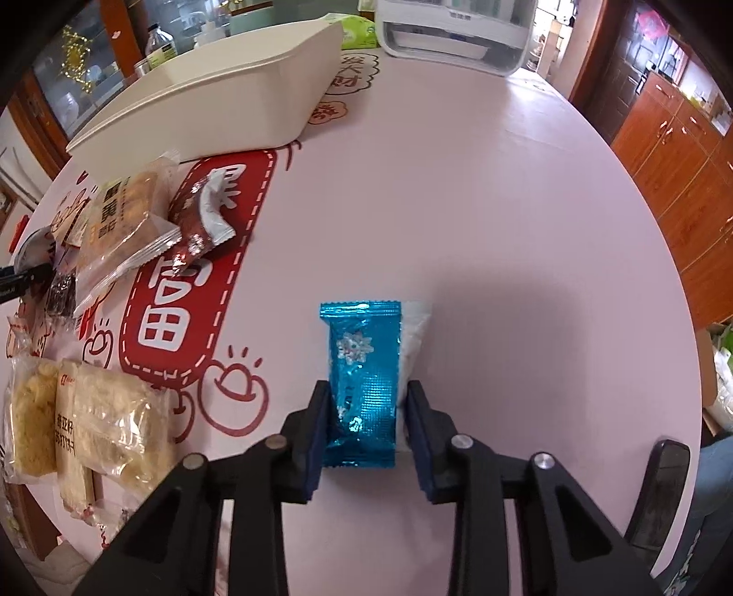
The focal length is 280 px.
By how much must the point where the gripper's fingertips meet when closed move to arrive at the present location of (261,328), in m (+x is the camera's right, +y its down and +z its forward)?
(-0.057, -0.030, 0.012)

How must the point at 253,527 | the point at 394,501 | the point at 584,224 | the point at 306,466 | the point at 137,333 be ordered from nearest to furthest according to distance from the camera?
the point at 253,527 < the point at 306,466 < the point at 394,501 < the point at 137,333 < the point at 584,224

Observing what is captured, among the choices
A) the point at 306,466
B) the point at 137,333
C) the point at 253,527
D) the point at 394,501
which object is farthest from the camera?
the point at 137,333

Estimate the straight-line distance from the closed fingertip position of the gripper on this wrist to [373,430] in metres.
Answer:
0.026

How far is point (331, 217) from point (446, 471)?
0.501 ft

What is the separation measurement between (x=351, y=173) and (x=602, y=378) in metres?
0.224

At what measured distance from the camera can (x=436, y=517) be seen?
106 mm

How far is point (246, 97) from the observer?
14.3 centimetres

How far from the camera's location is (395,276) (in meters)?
0.153

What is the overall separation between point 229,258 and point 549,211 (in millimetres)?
237

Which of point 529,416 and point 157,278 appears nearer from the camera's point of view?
point 529,416

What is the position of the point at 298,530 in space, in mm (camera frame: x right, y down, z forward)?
(-33, 103, 103)

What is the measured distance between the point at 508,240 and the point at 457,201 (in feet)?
0.144

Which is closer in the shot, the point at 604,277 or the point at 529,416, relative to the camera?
the point at 529,416

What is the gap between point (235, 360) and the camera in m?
0.134

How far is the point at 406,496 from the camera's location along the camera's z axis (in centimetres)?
11.1

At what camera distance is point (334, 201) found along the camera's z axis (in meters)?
0.174

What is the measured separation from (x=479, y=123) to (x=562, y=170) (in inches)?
3.92

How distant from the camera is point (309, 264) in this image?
0.156m

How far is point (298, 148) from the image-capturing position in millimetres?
199

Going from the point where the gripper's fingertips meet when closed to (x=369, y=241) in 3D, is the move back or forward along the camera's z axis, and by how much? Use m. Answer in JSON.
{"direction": "forward", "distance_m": 0.032}

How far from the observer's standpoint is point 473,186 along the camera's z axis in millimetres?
183

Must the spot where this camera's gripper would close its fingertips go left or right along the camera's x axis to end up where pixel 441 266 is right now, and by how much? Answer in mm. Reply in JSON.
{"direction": "right", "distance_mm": 41}

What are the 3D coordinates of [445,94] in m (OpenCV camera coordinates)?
(0.094, -0.267, 0.251)

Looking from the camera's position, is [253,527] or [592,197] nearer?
[253,527]

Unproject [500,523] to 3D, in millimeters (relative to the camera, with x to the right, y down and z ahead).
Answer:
(30, 47, 45)

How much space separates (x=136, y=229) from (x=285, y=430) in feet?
0.525
